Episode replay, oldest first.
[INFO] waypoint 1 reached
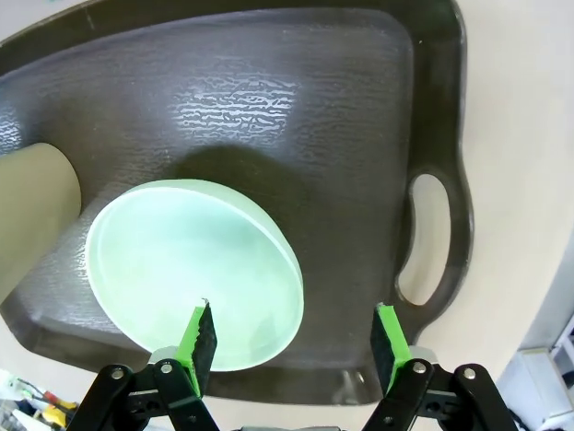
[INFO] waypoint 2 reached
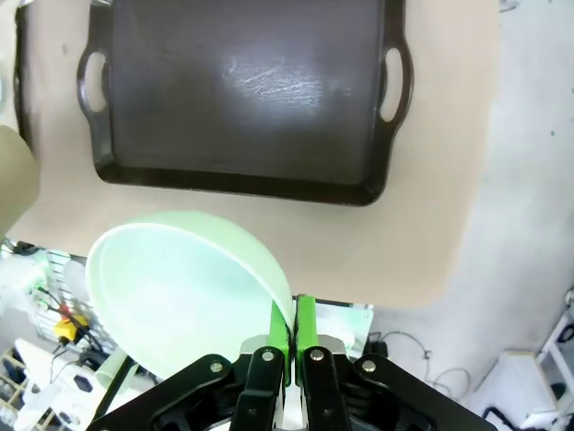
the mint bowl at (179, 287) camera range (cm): 17.4
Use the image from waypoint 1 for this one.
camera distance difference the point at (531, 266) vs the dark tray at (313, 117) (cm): 3.2
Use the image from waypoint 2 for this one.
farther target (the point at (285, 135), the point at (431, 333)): point at (431, 333)
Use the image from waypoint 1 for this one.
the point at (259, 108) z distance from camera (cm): 16.5
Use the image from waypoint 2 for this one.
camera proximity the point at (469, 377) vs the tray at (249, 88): tray at (249, 88)
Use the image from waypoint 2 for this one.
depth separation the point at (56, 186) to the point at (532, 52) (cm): 51.3
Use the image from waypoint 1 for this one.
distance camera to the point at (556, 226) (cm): 18.0
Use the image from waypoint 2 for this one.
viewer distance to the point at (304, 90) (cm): 36.6
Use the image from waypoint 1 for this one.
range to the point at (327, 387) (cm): 24.6
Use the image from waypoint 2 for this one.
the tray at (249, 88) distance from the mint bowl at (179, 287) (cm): 27.5
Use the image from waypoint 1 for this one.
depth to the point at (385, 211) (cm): 18.5
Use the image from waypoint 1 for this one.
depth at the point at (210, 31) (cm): 14.7
